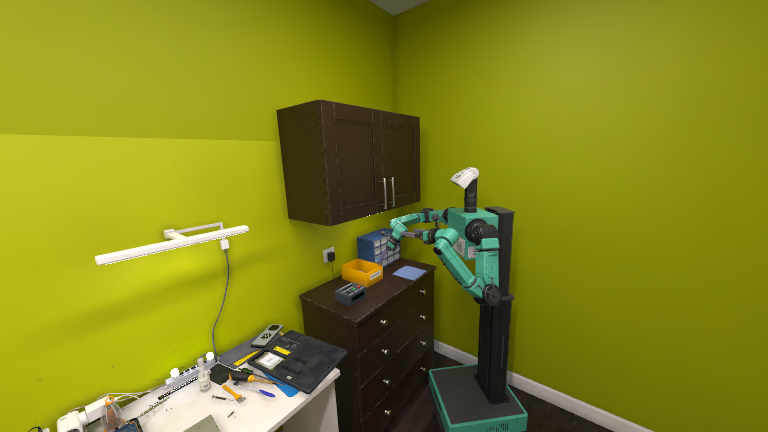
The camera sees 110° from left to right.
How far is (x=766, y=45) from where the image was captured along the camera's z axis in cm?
103.3

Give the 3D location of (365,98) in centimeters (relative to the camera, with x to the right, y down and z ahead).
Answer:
(-12.4, -78.7, 182.0)

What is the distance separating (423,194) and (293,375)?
1445mm

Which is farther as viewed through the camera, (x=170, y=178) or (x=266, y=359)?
(x=266, y=359)

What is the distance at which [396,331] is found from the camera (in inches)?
61.66

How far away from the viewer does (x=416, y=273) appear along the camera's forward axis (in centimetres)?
175.9

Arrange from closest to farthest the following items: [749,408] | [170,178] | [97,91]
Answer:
1. [97,91]
2. [170,178]
3. [749,408]

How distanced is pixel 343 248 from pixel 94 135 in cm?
123.2

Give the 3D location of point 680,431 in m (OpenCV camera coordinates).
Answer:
(1.529, 1.111, 1.400)

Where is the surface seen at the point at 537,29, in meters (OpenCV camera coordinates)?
(0.824, -1.002, 1.459)

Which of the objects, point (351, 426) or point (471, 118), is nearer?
point (351, 426)

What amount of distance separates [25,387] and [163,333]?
33.2 centimetres

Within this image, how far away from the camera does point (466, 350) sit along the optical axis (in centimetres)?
210.5

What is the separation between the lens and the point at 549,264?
163.4 cm

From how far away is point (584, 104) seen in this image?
139.6cm

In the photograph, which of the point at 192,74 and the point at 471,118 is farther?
the point at 471,118

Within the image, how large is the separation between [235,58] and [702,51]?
6.454 feet

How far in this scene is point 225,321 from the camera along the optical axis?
1.250 m

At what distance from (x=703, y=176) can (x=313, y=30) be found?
6.495 feet

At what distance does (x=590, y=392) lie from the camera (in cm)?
162.5

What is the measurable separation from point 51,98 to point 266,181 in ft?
2.273

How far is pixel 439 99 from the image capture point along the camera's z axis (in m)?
1.867

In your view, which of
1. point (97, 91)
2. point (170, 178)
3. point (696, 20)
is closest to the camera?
point (97, 91)
